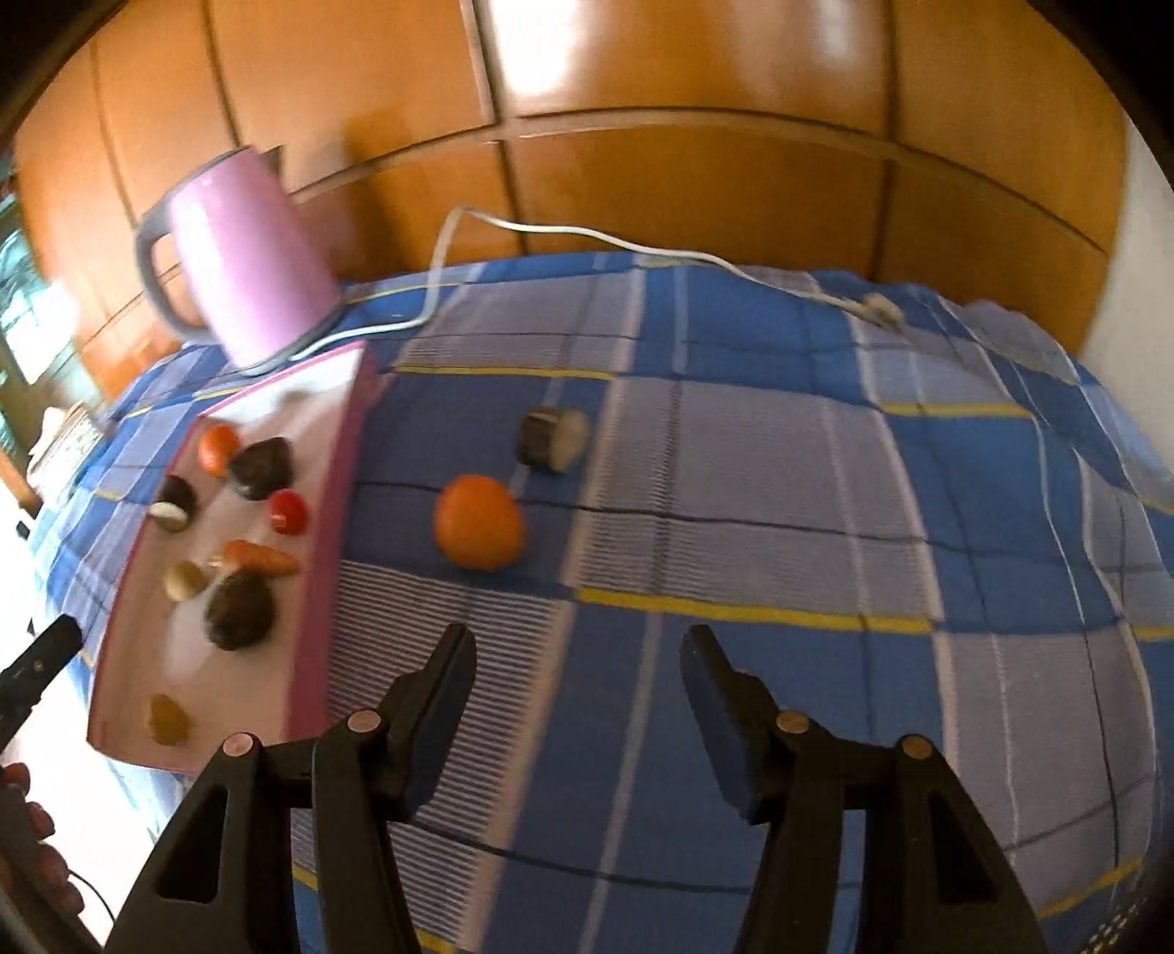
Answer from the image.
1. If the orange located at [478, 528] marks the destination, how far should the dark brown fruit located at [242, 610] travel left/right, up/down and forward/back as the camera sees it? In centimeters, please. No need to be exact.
right 11 cm, up 4 cm, forward 1 cm
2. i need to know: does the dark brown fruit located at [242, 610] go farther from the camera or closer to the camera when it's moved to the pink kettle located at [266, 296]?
farther
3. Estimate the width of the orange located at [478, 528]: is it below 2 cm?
no
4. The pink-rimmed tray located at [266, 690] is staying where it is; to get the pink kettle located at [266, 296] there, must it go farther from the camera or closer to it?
closer
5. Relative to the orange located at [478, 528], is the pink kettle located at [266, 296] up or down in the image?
up
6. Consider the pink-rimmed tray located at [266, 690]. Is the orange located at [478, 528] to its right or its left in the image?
right
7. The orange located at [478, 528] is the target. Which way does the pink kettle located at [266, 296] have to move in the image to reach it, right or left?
right
